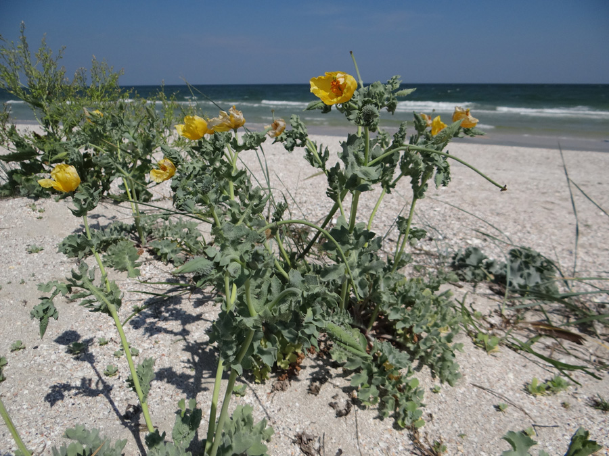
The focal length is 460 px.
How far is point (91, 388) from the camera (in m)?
0.760
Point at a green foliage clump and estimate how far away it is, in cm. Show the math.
Position in the image: (510, 271)
Endpoints: (452, 262), (555, 277)
Size in the image = sqrt((555 - 452)^2 + (277 - 262)^2) = 104 px
Real size ≈ 24.9 cm
Distance from the camera = focal length * real size / size in the image = 460 * 24.9 / 104 = 110.1 cm
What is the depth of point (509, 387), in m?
0.809
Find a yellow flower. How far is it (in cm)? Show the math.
Position in the image: (333, 87)
Endpoints: (310, 88), (356, 86)
Size in the image = sqrt((356 - 310)^2 + (88 - 86)^2) = 46 px
Real size ≈ 6.6 cm
Distance from the camera = focal length * real size / size in the image = 460 * 6.6 / 46 = 66.0 cm
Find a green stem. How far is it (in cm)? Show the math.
Position in the image: (121, 333)
Endpoints: (82, 215), (151, 430)
Size in the image = sqrt((151 - 82)^2 + (430 - 215)^2) = 226 px
Real size ≈ 30.5 cm
Distance from the camera = focal length * real size / size in the image = 460 * 30.5 / 226 = 62.1 cm
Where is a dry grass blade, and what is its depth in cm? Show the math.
Position in the image: (555, 332)
Endpoints: (521, 321), (584, 340)
Size in the image = sqrt((584 - 521)^2 + (340 - 321)^2) = 66 px
Real size ≈ 13.6 cm
Distance from the camera = focal length * real size / size in the image = 460 * 13.6 / 66 = 94.8 cm
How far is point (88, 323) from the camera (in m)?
0.893
